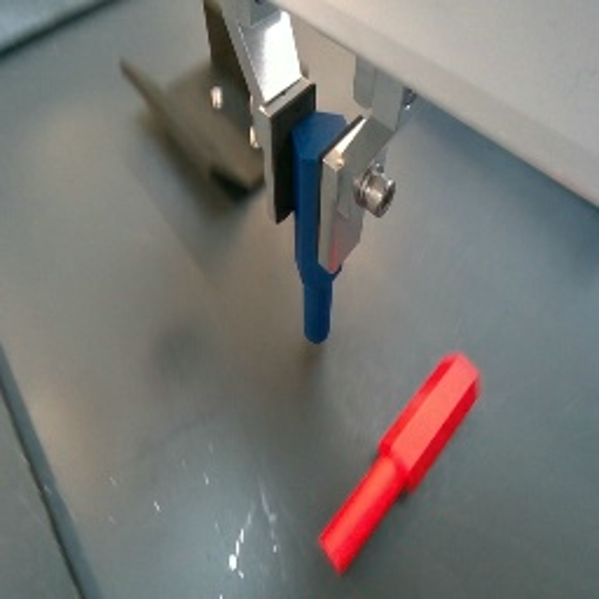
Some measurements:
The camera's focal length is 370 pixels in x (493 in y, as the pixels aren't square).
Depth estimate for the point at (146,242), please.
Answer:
The distance from the camera to the point at (146,242) is 25.2 cm.
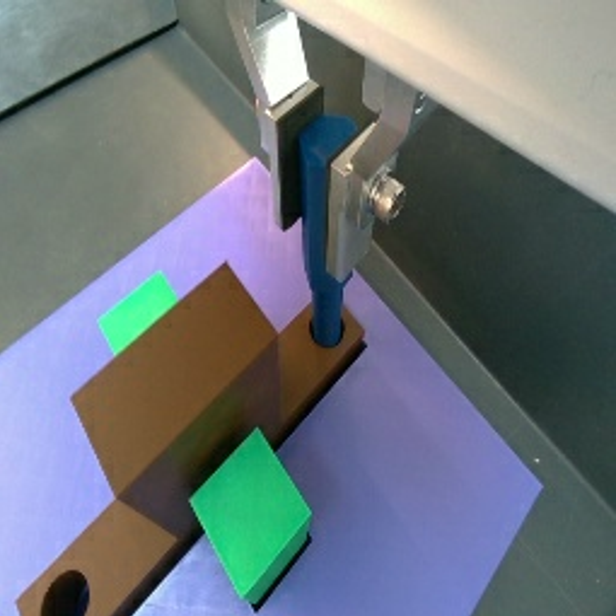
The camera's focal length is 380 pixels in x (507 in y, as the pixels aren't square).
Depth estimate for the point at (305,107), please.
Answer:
The distance from the camera to the point at (305,107) is 13.1 cm.
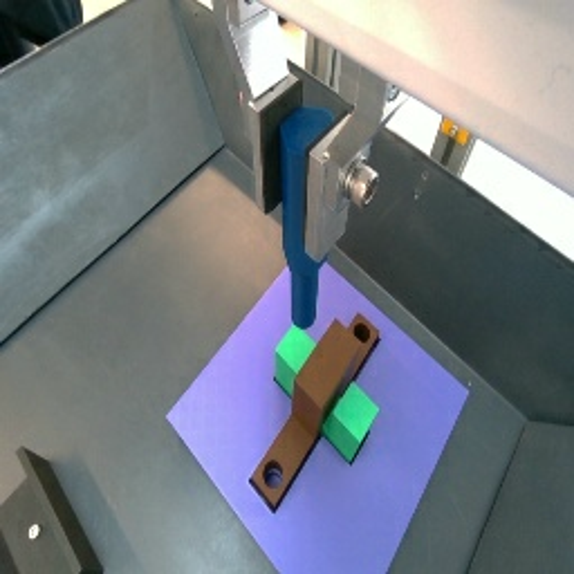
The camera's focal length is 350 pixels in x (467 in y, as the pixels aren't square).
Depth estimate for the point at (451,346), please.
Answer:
The distance from the camera to the point at (451,346) is 45.0 cm.
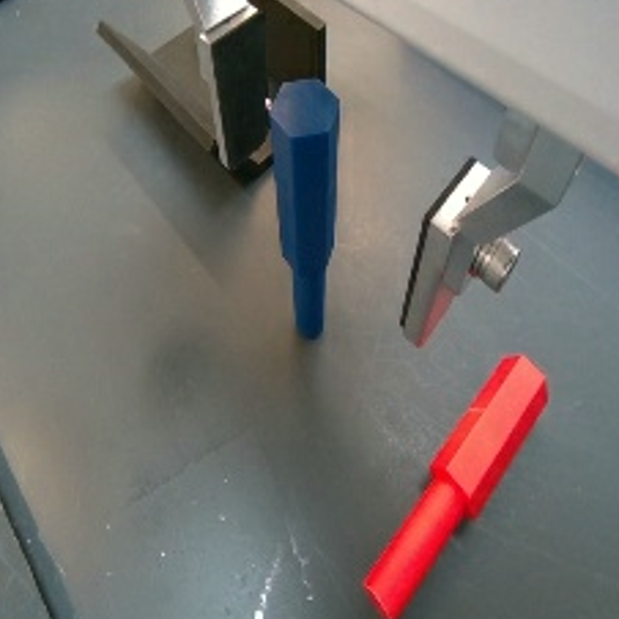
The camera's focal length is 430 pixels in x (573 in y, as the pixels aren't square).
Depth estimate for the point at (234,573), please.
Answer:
The distance from the camera to the point at (234,573) is 17.1 cm.
